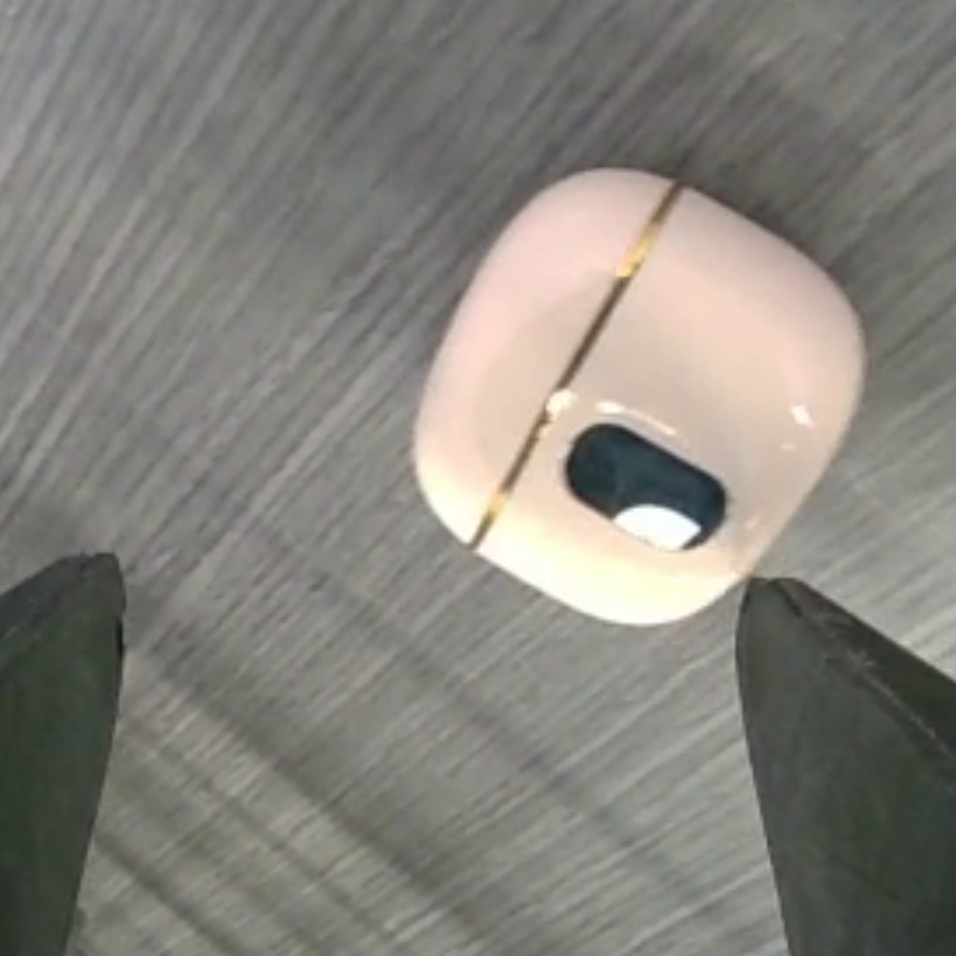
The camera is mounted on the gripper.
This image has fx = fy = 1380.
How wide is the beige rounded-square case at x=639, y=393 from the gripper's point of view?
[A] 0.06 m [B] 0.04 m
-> B
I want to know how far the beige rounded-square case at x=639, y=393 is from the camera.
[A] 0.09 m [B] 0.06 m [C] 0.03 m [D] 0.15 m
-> D
